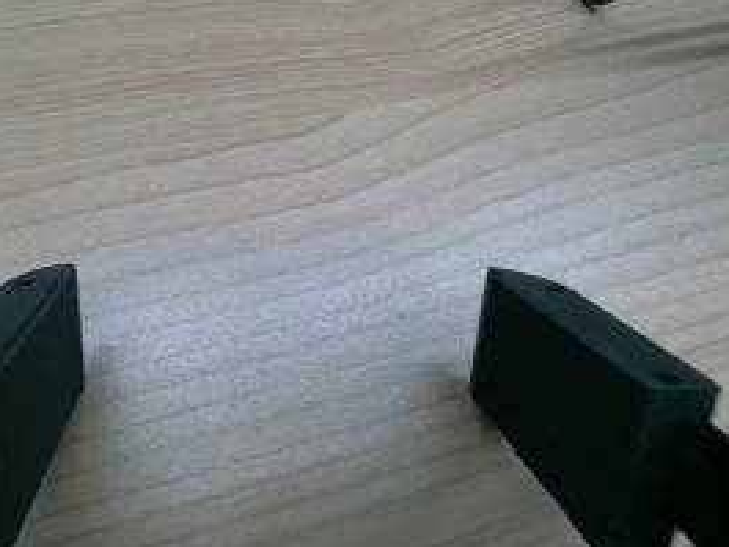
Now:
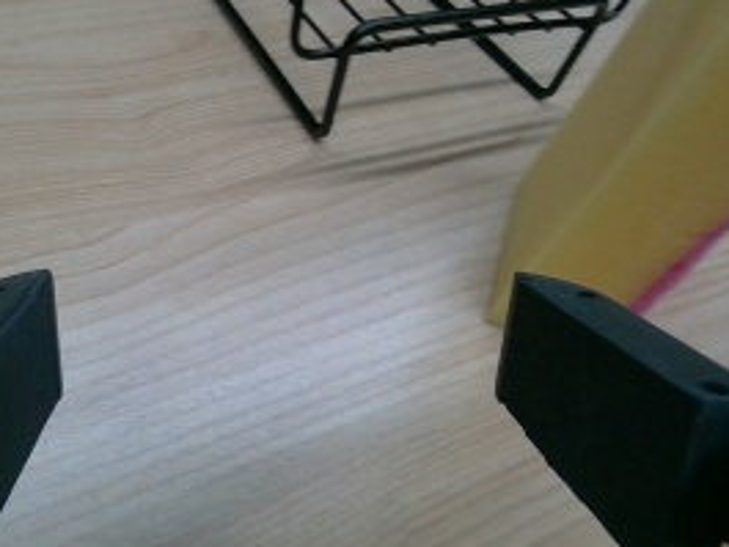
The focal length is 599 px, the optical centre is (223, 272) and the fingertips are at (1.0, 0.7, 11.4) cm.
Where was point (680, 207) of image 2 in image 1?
out of view
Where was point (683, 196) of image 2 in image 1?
out of view
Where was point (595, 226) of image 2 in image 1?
out of view
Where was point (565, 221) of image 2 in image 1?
out of view
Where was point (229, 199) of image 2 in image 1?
[478, 84]
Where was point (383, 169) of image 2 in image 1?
[693, 49]
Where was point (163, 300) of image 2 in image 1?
[402, 214]
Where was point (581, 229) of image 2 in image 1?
out of view
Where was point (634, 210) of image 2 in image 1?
out of view
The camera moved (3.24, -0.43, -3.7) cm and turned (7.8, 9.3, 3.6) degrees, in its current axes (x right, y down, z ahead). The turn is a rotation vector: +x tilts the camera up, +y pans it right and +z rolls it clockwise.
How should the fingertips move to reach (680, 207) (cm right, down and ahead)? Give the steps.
Same point in image 1: out of view, so can't triangulate
Estimated depth ≈ 12.5 cm
Right of the camera ≈ 9.7 cm
Down from the camera ≈ -1.4 cm
Offset = (right, down, depth) - fingertips = (9.7, -1.4, 12.5) - (1.0, 0.7, 11.4) = (8.7, -2.1, 1.1) cm
Would the fingertips close on that exact spot? no
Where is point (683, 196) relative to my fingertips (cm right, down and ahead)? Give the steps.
Same point in image 1: out of view, so can't triangulate
Estimated depth ≈ 12.4 cm
Right of the camera = (x - centre x) × depth / focal length = (683 - 223) × 12.4 / 599 = 9.5 cm
Down from the camera = (y - centre y) × depth / focal length = (196 - 272) × 12.4 / 599 = -1.6 cm
Offset = (right, down, depth) - fingertips = (9.5, -1.6, 12.4) - (1.0, 0.7, 11.4) = (8.5, -2.3, 1.0) cm
Would the fingertips close on that exact spot? no
